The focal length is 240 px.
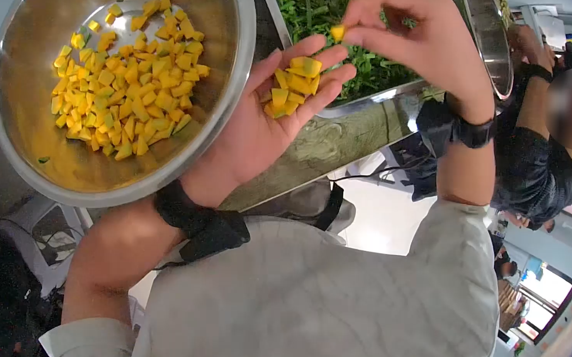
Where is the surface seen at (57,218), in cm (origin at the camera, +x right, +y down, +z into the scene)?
(-27.3, 5.5, 18.6)

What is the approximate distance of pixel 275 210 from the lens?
0.414 meters

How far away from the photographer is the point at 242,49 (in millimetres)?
160

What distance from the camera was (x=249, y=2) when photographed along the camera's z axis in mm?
149

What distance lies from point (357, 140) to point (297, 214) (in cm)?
16.8

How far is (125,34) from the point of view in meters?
0.200

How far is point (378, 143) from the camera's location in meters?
0.365

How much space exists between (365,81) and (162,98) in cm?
25.6

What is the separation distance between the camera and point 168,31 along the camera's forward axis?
0.696ft

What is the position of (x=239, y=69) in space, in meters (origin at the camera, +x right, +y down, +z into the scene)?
(-0.034, -0.082, 0.164)

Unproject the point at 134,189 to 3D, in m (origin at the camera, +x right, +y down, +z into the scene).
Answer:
(-0.116, 0.010, 0.157)

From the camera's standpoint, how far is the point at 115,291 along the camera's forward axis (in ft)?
0.611

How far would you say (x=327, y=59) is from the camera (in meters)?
0.202

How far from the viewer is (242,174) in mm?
233
